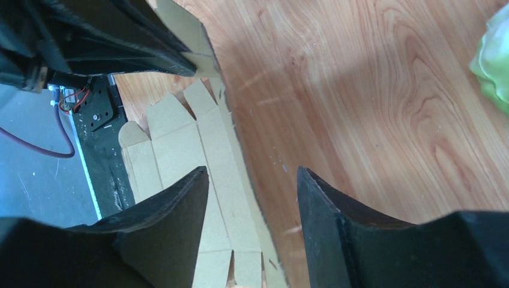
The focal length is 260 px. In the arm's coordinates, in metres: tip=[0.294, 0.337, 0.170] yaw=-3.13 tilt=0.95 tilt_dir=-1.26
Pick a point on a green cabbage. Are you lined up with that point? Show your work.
Green cabbage: pixel (495, 60)
Where the gripper would land, going straight down: (300, 160)
Offset right in the picture ≈ 0.149 m
Offset up in the picture ≈ 0.073 m
Picture right, in the arm's axes = (cos(yaw), sin(yaw)) = (cos(-3.13), sin(-3.13)) = (-1.000, -0.012)
Picture up, in the arm's axes = (-sin(yaw), cos(yaw)) = (0.012, -1.000)
Move = offset right * picture right + offset up * picture up = 0.149 * (-1.000, -0.012) + 0.073 * (0.012, -1.000) = (-0.148, -0.075) m
New position = tip + move = (0.294, 0.337) + (-0.148, -0.075) = (0.146, 0.262) m
Distance to move = sqrt((-0.148)^2 + (-0.075)^2) = 0.166 m
Lined up (within 0.02 m)? 0.166 >= 0.02, so no
